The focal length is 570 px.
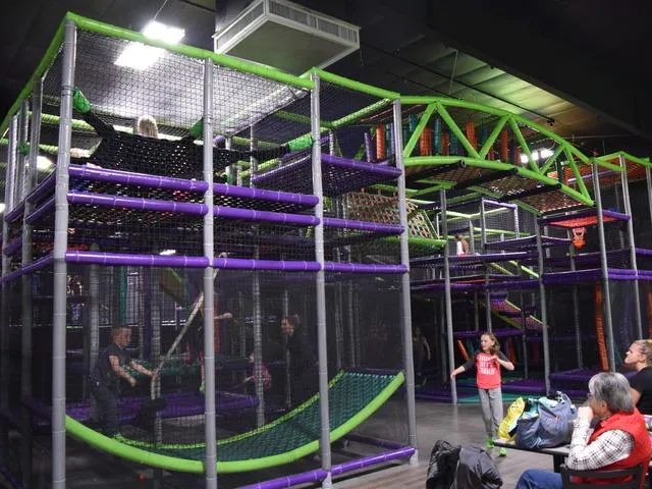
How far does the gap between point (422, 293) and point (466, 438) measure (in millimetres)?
4708

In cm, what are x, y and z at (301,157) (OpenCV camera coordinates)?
(-27, -95, 618)

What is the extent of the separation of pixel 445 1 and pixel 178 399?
6160 mm

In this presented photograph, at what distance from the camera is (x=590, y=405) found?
11.8ft

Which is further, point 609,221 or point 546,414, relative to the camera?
point 609,221

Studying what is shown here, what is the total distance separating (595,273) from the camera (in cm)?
940

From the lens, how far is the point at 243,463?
488cm

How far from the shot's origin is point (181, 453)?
485 centimetres

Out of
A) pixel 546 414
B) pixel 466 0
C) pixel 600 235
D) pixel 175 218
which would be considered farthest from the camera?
pixel 600 235

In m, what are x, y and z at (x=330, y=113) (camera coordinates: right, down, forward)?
(0.06, -1.67, 7.22)

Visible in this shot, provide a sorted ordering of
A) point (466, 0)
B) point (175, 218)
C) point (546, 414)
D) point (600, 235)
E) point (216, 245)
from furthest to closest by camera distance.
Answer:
point (600, 235)
point (466, 0)
point (216, 245)
point (175, 218)
point (546, 414)

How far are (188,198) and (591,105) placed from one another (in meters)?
8.39

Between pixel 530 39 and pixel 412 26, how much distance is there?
2.70m

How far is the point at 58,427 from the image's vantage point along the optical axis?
12.8 ft

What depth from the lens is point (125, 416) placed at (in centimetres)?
493

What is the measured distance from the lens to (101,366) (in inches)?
192

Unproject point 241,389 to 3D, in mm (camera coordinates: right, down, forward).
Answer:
(-934, 1613, 6317)

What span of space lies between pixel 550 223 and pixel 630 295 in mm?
1885

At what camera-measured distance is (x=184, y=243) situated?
18.5 feet

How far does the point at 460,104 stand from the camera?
7970 mm

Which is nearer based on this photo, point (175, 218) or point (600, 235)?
point (175, 218)

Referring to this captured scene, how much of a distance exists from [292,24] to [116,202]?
3477mm

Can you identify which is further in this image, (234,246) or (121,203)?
(234,246)
